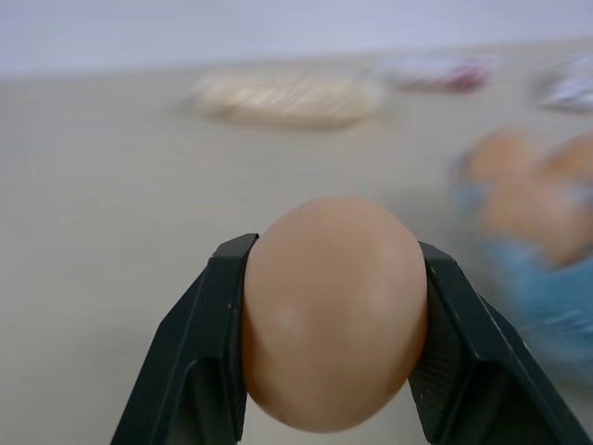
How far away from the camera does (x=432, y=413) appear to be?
6.6 cm

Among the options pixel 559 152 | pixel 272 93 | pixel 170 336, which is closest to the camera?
pixel 170 336

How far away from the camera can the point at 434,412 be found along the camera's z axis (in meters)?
0.066

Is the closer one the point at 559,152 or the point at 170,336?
the point at 170,336

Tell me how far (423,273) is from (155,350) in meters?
0.052

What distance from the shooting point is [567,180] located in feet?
0.573

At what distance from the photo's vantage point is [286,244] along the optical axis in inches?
2.87

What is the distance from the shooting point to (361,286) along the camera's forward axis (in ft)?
0.213

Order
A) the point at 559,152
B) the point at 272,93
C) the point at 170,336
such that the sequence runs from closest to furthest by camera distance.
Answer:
the point at 170,336 < the point at 559,152 < the point at 272,93

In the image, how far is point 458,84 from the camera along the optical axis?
0.436m

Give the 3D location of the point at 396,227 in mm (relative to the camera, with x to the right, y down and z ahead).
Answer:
(21, 1, 77)

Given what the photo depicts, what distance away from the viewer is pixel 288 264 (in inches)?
2.72

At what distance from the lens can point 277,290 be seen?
67 mm

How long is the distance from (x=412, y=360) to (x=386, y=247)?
2.2 centimetres

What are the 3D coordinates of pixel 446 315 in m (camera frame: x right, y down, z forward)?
(0.026, 0.016, 0.064)

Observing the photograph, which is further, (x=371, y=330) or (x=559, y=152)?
(x=559, y=152)

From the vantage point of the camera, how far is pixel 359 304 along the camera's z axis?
0.064 meters

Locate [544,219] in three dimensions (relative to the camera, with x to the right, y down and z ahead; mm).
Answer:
(108, -2, 157)

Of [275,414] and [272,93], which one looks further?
[272,93]

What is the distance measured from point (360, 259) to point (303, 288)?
12 mm

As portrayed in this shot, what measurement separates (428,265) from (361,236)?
0.016m
